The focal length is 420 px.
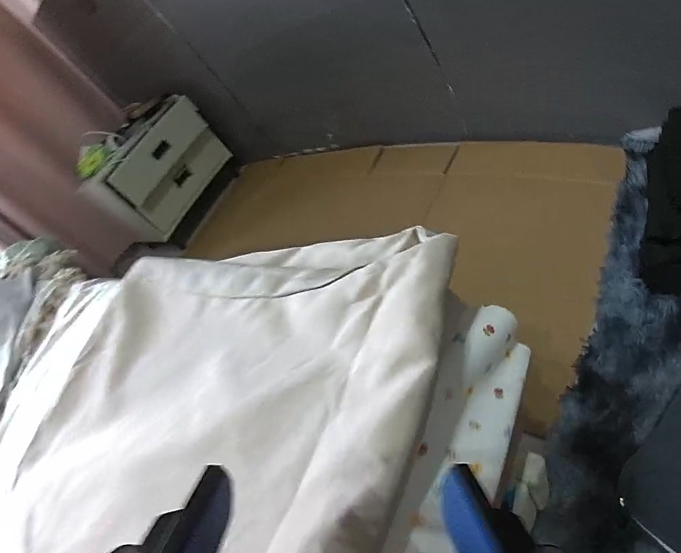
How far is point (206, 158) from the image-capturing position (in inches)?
56.79

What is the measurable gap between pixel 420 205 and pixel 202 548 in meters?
0.93

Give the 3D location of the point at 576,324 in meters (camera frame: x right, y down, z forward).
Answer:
(0.380, 0.061, 0.606)

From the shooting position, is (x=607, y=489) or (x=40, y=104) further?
(x=40, y=104)

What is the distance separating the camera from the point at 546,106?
82.0 cm

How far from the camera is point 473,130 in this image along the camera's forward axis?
99.6 cm

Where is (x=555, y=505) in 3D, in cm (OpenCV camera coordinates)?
(29.6, 29.2, 45.6)

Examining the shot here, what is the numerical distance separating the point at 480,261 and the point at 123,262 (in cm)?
142.5

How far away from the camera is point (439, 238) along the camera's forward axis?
0.24 meters

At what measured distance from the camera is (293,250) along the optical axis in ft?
1.03

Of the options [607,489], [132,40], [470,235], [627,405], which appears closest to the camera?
[607,489]

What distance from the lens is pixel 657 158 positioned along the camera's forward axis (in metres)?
0.60

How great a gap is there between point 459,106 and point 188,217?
3.205ft

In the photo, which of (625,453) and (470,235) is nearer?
(625,453)

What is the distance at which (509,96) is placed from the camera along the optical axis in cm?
85.5

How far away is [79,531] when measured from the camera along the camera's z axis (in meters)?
0.23

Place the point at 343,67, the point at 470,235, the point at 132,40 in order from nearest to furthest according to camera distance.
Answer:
the point at 470,235, the point at 343,67, the point at 132,40

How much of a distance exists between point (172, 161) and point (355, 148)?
60.8 cm

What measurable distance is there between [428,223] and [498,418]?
0.70 meters

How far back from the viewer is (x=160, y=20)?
1.06 meters

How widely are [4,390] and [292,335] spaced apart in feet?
2.10

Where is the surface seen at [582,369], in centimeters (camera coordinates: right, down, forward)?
(36.7, 12.4, 55.7)
